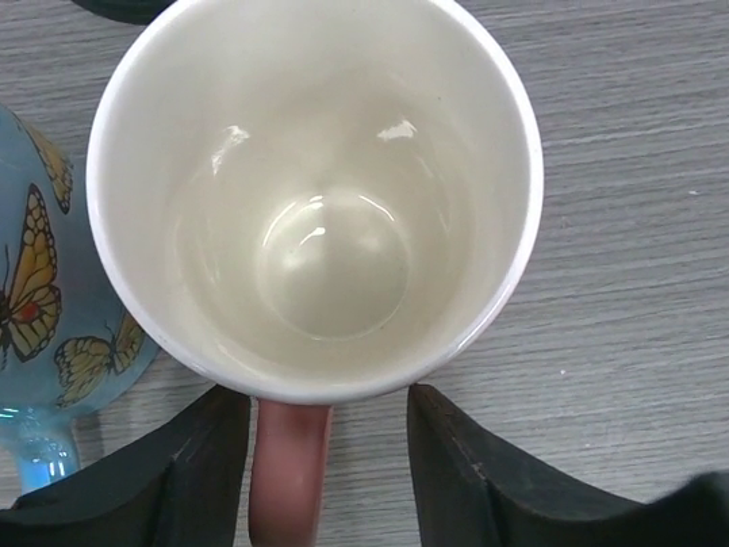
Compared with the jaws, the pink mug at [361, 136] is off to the right.
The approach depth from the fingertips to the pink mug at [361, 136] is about 5.5 centimeters.
